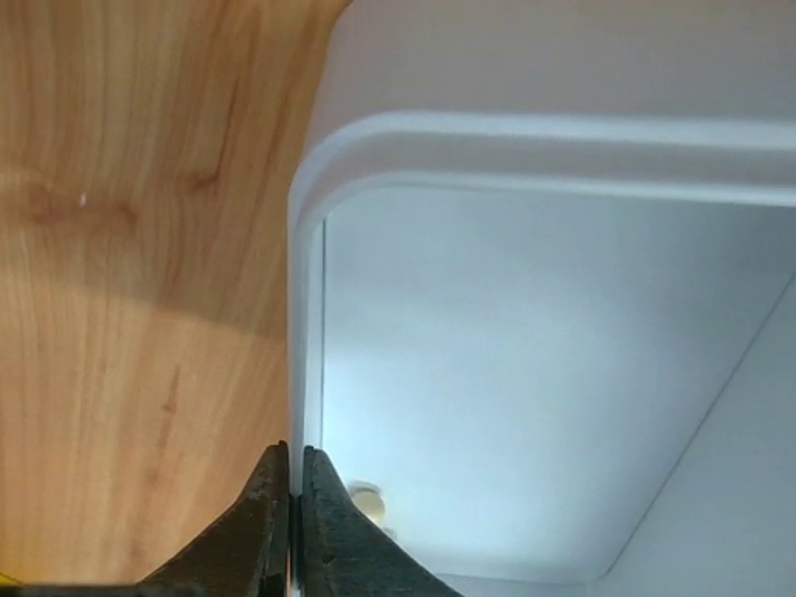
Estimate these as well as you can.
**Question:** if the hand moves 3 inches straight ahead, does it still fall short of the white bin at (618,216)
**Answer:** No.

**Question:** If the gripper were to line up with the white bin, would it shift left or right?
**Answer:** Right.

